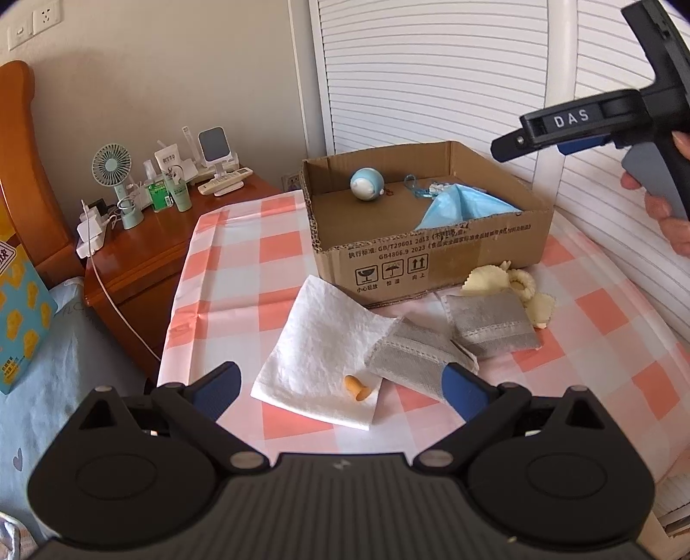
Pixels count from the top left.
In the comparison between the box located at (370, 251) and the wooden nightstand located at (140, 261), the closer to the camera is the box.
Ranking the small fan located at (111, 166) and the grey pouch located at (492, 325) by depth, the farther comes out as the small fan.
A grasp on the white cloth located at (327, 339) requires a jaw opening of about 9 centimetres.
